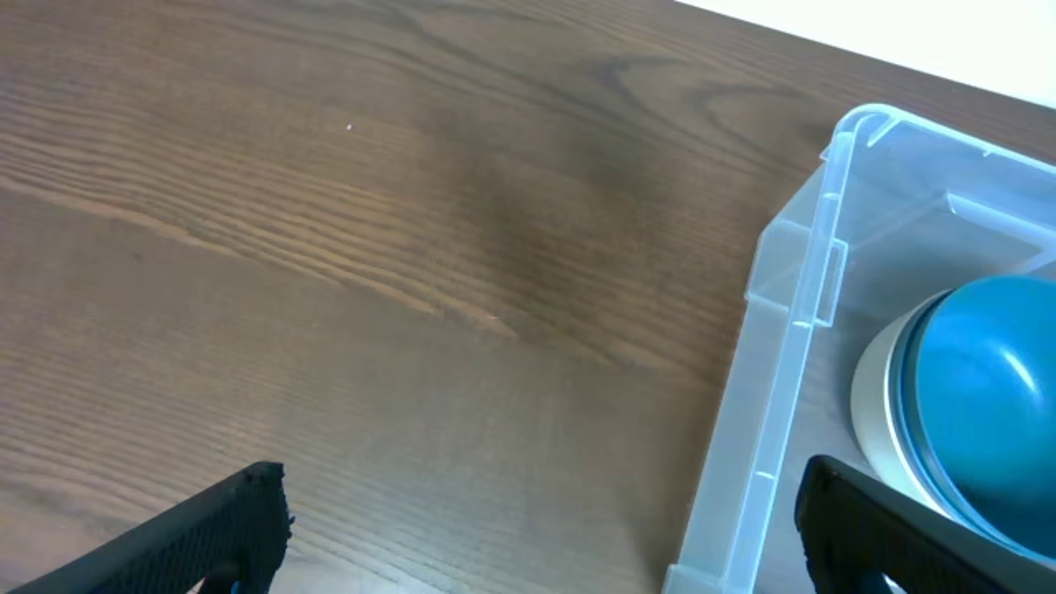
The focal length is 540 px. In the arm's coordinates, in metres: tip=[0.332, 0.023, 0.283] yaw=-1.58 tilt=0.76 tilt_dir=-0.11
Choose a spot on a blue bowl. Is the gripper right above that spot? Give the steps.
Blue bowl: pixel (980, 347)
Spot straight below the gripper: (488, 469)
Error right in the picture ≈ 0.344 m
Error up in the picture ≈ 0.086 m
Picture right, in the arm's axes = (cos(yaw), sin(yaw)) = (cos(-1.58), sin(-1.58)) = (-0.009, -1.000)
Picture up, in the arm's axes = (-sin(yaw), cos(yaw)) = (1.000, -0.009)
Move = error right × picture right + error up × picture up = 0.344 × (-0.009, -1.000) + 0.086 × (1.000, -0.009) = (0.083, -0.345) m
Goal = tip + move = (0.332, 0.023) + (0.083, -0.345) = (0.415, -0.322) m
Length of the move = √(0.083² + (-0.345)²) = 0.355 m
Lined up (within 0.02 m)? 0.355 ≥ 0.02, so no
